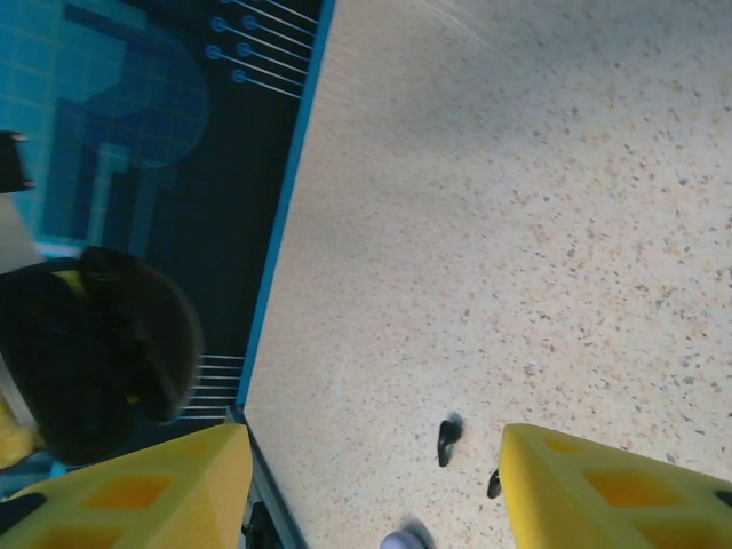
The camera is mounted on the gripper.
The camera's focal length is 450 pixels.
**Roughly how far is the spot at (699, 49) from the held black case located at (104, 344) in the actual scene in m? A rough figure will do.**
approximately 0.27 metres

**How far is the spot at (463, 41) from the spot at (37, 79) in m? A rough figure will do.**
approximately 0.51 metres

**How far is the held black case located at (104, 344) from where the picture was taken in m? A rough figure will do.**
approximately 0.11 metres

